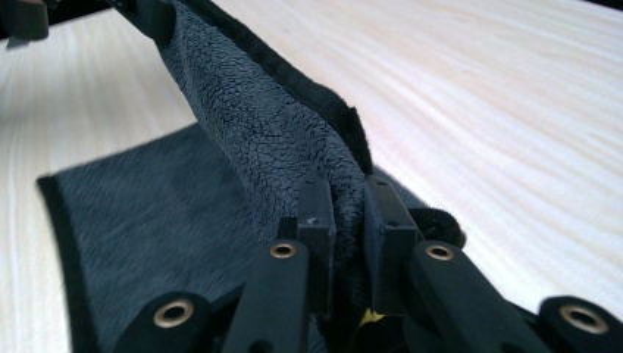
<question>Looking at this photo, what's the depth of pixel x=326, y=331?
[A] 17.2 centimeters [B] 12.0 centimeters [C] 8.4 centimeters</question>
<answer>[C] 8.4 centimeters</answer>
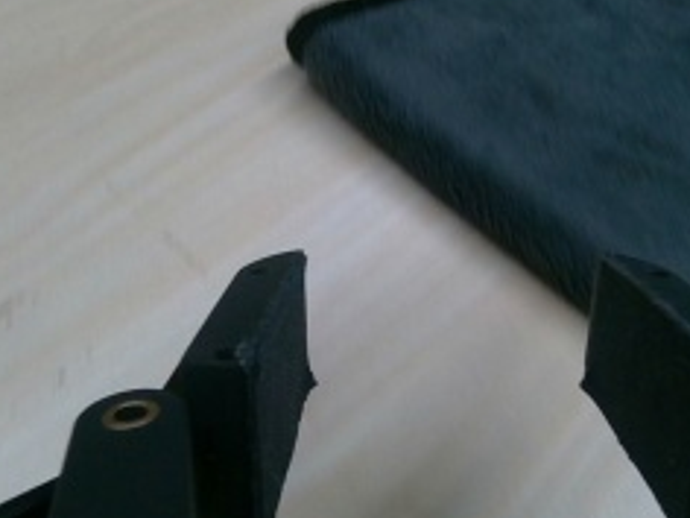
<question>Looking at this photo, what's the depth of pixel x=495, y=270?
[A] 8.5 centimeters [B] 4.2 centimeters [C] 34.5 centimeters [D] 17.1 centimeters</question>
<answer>[D] 17.1 centimeters</answer>
